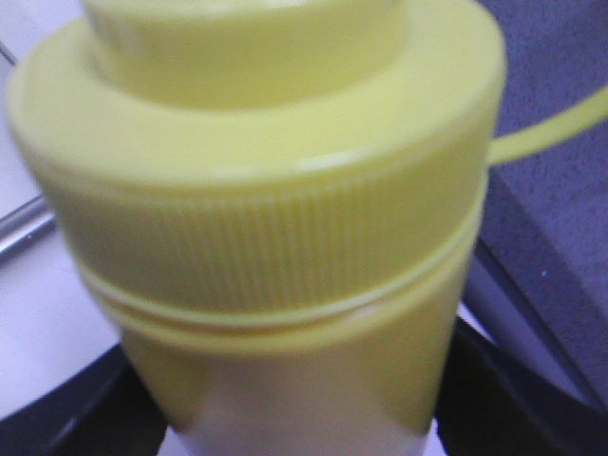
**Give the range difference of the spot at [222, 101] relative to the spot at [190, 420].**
-2.0 centimetres

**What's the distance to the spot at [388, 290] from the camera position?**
6.9 centimetres

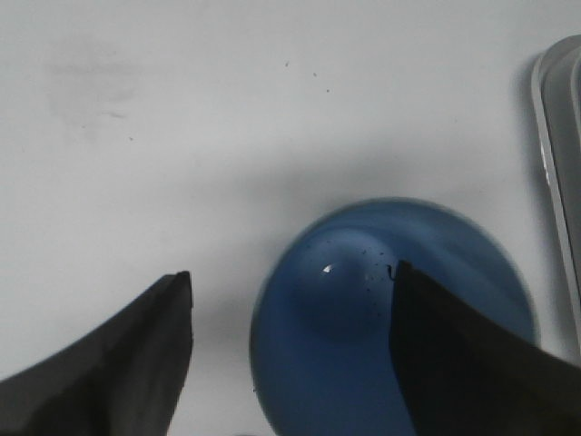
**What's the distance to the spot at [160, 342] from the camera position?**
9.4 centimetres

